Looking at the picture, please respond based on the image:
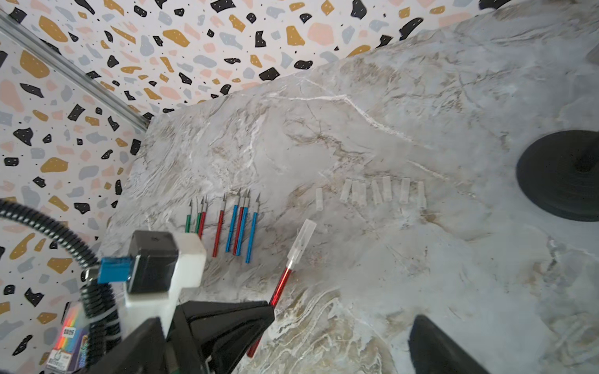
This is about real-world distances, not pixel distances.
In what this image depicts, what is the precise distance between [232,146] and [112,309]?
0.517 metres

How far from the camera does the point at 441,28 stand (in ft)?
1.762

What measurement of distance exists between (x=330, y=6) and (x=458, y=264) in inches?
19.81

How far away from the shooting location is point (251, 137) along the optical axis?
0.639m

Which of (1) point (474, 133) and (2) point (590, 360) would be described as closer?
(2) point (590, 360)

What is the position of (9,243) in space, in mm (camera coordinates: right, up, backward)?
(-701, -127, -604)

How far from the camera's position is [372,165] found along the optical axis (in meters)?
0.477

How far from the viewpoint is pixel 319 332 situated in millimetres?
401

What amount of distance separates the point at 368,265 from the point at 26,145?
0.866 m

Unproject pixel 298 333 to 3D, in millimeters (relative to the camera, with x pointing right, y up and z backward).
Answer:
(-2, -210, -412)

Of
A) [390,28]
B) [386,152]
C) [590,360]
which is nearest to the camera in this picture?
[590,360]

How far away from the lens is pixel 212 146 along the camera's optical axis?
2.266 feet

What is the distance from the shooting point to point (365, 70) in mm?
576

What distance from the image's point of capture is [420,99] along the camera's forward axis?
491mm

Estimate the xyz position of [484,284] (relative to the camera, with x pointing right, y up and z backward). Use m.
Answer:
(0.232, -0.114, -0.347)

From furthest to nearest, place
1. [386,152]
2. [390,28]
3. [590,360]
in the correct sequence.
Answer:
[390,28] → [386,152] → [590,360]

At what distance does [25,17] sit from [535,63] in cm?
108.0

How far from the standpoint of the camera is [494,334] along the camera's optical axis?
1.065 feet

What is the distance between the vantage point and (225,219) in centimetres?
56.7

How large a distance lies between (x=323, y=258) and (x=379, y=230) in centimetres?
10.0

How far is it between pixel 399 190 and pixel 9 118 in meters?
0.915

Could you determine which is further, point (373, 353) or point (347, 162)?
point (347, 162)
